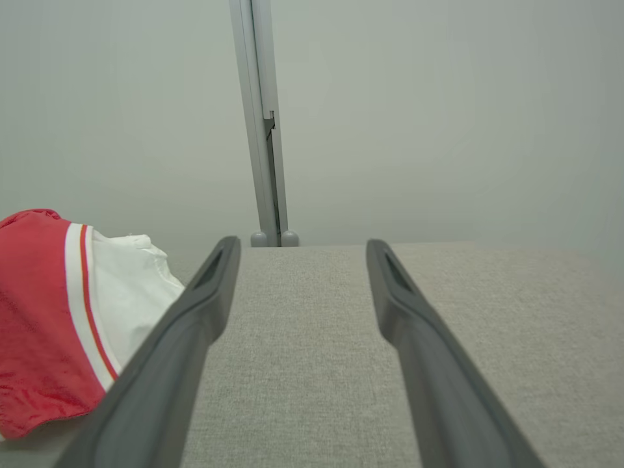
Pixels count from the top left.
Question: Which is at less depth: the garment near column 23, row 312 or the surface at column 12, row 145? Reply in plain English.
Answer: The garment near column 23, row 312, I think.

Question: Length of the straight line joining the garment near column 23, row 312 and the surface at column 0, row 351? Reply in plain English.
Answer: Looks like 2.5 centimeters.

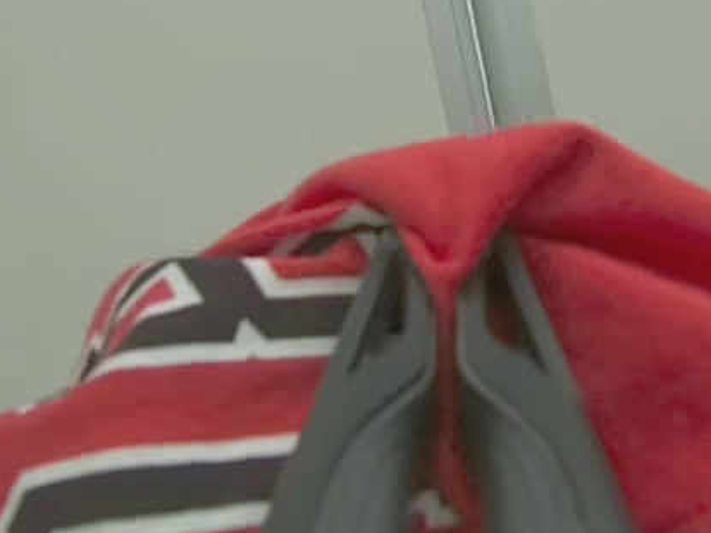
Question: Length of the straight line joining the surface at column 668, row 81 and the surface at column 0, row 391? Reply in plain English.
Answer: Looks like 41.8 centimeters.

